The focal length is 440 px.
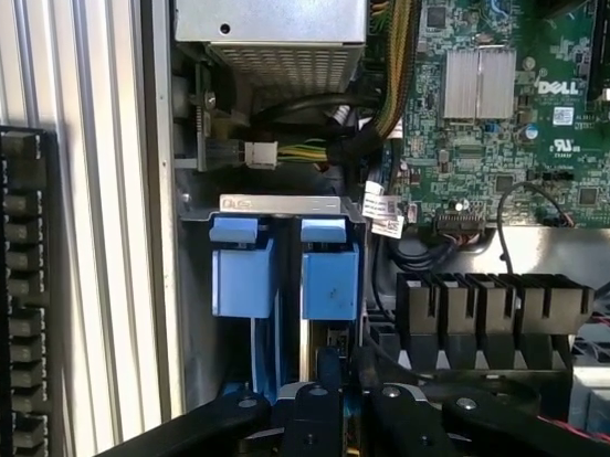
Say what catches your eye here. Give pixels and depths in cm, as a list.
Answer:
- disk [329, 337]: 17.5 cm

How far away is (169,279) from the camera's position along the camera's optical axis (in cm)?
15.2

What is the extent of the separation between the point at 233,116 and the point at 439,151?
0.505ft

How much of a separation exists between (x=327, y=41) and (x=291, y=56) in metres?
0.023

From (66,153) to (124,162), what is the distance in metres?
0.042

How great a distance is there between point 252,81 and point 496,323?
0.585 feet

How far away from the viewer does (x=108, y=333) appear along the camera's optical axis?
0.347m

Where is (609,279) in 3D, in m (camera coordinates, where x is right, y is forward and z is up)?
(0.223, 0.312, -0.038)

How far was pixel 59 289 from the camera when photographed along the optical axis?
1.086 ft

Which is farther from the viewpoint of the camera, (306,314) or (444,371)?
(444,371)

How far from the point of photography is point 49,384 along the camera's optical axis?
0.329 m

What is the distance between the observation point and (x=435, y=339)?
0.232 metres

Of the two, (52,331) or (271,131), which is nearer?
(271,131)

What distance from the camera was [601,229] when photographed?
305 mm

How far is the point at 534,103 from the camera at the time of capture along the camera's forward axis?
283mm

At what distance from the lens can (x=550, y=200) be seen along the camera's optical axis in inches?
11.22

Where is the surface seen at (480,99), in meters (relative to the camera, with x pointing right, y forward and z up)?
(0.112, 0.275, 0.083)

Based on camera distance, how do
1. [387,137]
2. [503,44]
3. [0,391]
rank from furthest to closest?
[0,391], [503,44], [387,137]
